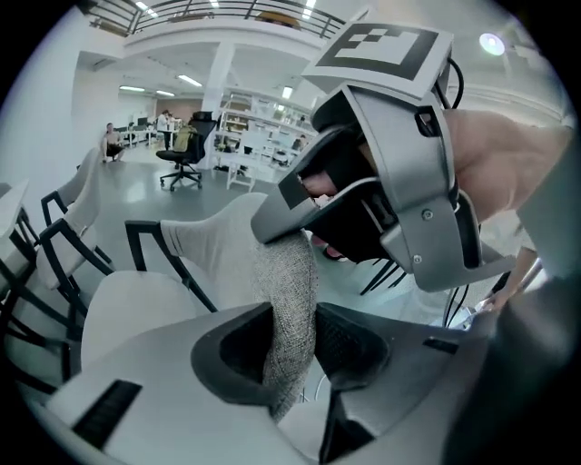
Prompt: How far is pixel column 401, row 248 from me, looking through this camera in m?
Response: 0.08 meters from the camera.

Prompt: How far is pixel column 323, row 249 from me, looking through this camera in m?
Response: 1.55 meters from the camera.

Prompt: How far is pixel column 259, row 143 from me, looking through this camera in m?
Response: 1.85 meters from the camera.

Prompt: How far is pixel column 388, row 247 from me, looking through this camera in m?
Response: 0.09 meters from the camera.

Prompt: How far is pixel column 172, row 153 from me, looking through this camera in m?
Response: 1.31 meters from the camera.

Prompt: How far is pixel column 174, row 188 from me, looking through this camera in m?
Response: 1.51 meters from the camera.

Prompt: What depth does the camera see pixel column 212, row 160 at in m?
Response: About 2.38 meters from the camera.

